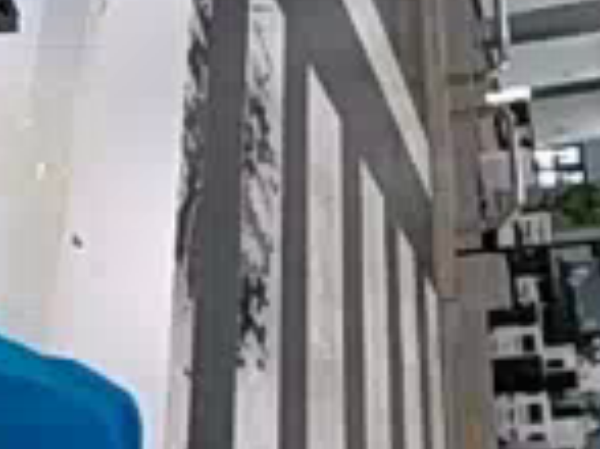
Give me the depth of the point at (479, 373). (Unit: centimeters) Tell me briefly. The point at (479, 373) has a depth from the camera of 749.5 centimeters.
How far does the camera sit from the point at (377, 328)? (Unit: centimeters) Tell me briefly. The point at (377, 328) has a depth from the camera of 479.8 centimeters.
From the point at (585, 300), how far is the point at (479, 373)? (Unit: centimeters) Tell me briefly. The estimated distance from the point at (479, 373) to the point at (585, 300) is 209.5 centimeters.
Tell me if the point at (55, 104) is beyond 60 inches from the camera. no
